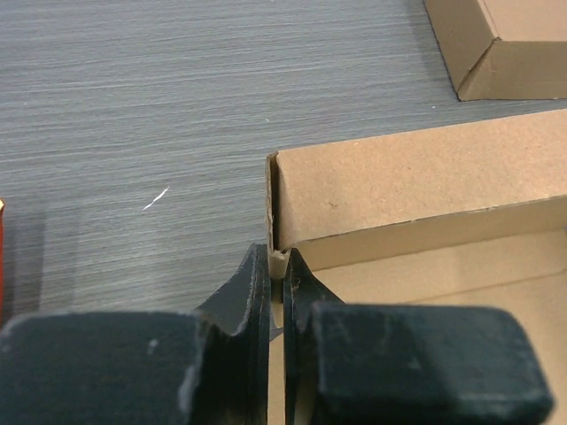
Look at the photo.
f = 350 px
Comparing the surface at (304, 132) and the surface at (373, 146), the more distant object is the surface at (304, 132).
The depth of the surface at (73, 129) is 28 cm.
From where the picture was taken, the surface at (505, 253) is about 24 cm away.
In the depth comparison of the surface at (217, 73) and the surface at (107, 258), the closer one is the surface at (107, 258).
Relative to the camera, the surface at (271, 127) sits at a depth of 30 cm.
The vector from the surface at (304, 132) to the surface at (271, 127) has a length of 3 cm.
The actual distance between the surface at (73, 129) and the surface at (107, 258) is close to 12 cm.
